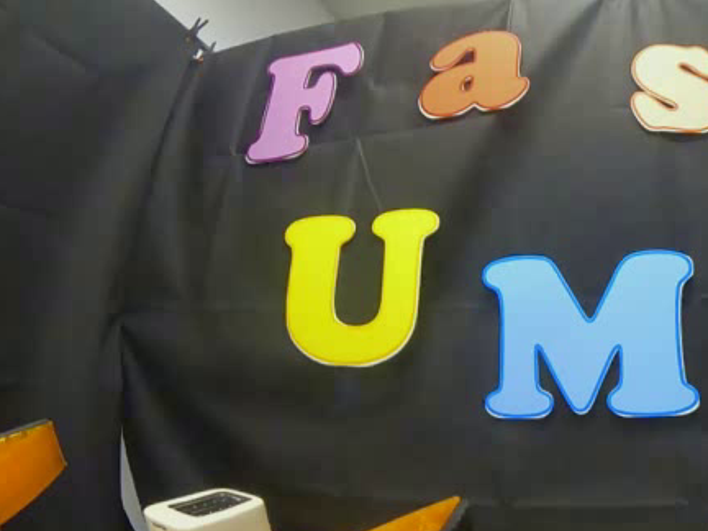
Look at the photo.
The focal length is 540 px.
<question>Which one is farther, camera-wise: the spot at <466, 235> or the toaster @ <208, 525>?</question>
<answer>the spot at <466, 235></answer>
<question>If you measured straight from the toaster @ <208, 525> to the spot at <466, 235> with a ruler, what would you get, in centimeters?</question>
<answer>70.9 cm</answer>
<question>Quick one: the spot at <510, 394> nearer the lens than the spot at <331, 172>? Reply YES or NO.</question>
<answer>YES</answer>
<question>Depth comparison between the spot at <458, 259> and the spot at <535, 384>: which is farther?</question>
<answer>the spot at <458, 259></answer>
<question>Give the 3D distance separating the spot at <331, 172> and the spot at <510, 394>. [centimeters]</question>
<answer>63.2 cm</answer>
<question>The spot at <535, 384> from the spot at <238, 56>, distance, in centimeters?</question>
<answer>126.8 cm</answer>
